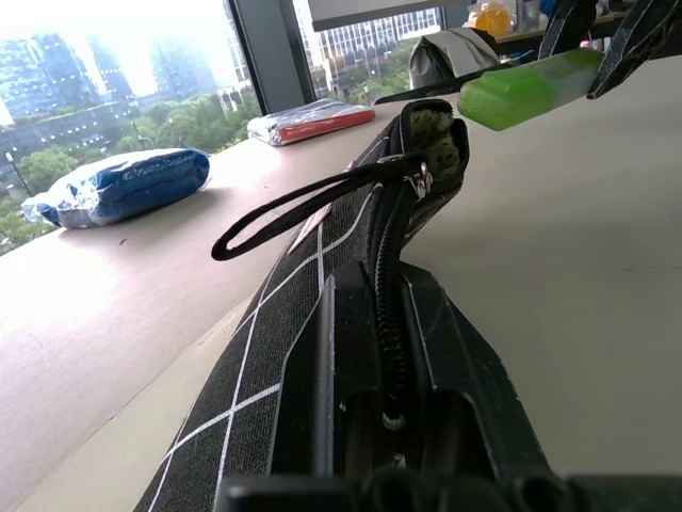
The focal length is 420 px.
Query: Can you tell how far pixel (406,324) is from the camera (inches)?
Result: Depth: 2.8 inches.
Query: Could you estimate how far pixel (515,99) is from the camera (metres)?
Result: About 0.174 metres from the camera.
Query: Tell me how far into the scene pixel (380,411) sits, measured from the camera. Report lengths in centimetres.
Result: Its depth is about 6.3 centimetres.
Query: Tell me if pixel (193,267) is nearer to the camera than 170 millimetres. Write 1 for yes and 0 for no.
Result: 0
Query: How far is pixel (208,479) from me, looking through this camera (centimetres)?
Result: Approximately 10.1 centimetres.
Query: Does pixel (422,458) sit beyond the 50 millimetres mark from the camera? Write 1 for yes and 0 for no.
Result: 1
